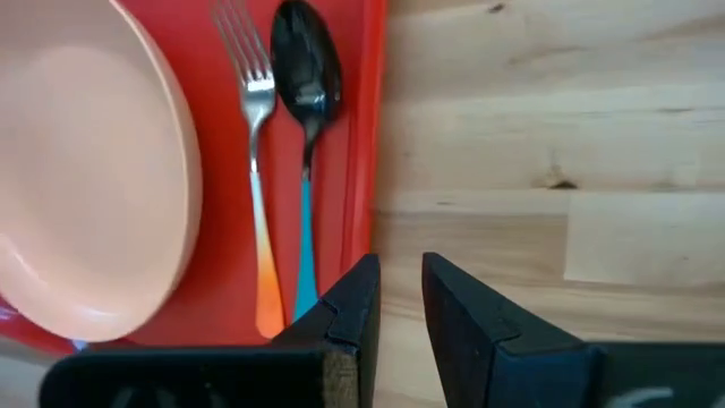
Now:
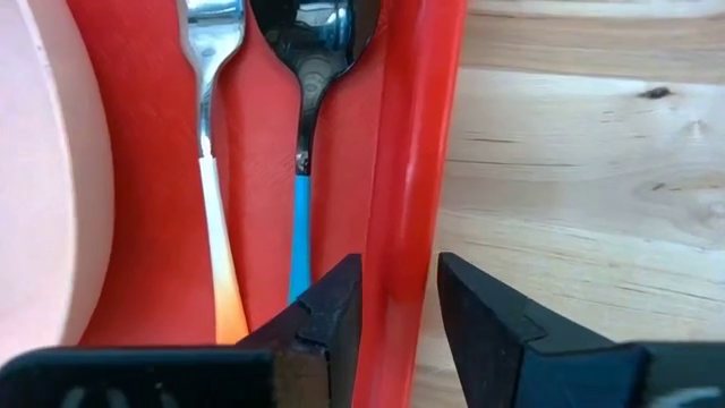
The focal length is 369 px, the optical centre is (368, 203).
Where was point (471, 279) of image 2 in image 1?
on the gripper
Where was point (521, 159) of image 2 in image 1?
[431, 63]
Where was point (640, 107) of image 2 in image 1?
[491, 18]
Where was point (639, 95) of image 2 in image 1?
[489, 12]
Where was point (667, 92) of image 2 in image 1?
[503, 6]
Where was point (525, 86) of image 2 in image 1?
[426, 20]
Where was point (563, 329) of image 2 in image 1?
on the gripper
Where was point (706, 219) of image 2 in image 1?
[542, 76]
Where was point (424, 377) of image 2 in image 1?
[399, 220]
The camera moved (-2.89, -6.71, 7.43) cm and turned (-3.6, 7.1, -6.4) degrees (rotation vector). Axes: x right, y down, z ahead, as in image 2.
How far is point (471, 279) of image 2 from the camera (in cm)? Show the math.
In image 1: it moves with the camera, so can't triangulate
Depth by eye ≈ 8.6 cm
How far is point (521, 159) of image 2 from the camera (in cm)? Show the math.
In image 1: (431, 63)
Lens distortion: small
With the camera's turn undone = (431, 63) rotated by (3.6, -7.1, 6.4) degrees = (402, 44)
Shift in x = 402 - 521 = -119 px
Pixels from centre = 402 - 368 = 34 px
Depth = (focal length × move right - pixels from centre × move ahead) / shift = (369 × (-2.89) - 34 × 7.43) / (-119) = (-1066.41 - 252.62) / (-119) = -1319.03 / (-119) = 11.1 cm
